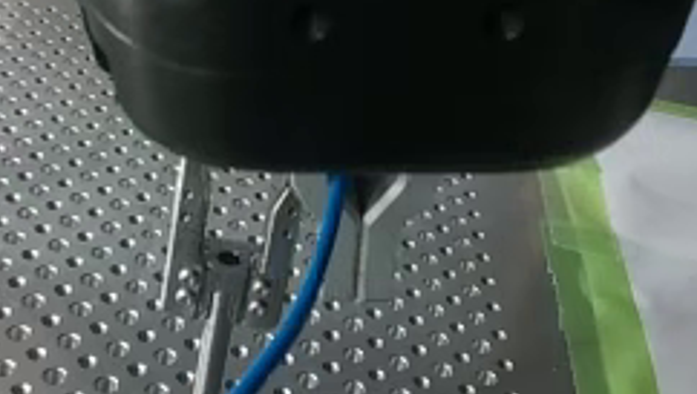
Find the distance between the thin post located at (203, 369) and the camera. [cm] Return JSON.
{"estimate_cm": 24.4}
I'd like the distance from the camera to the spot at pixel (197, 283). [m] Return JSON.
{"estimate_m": 0.223}
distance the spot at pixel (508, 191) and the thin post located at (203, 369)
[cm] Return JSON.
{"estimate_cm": 31.7}
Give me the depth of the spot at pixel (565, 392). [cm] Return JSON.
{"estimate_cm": 39.0}
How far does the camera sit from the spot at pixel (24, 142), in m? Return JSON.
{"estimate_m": 0.462}
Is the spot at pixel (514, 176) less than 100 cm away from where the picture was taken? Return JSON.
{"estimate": true}
